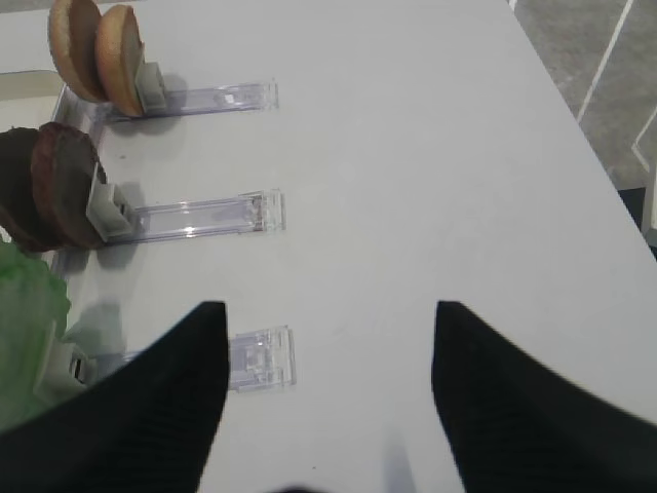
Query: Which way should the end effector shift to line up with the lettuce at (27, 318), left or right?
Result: Confirmed: left.
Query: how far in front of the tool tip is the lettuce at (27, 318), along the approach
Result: About 4.3 inches along the axis.
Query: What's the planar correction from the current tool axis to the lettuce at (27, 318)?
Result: You'd move 5.8 inches left and 2.5 inches down.
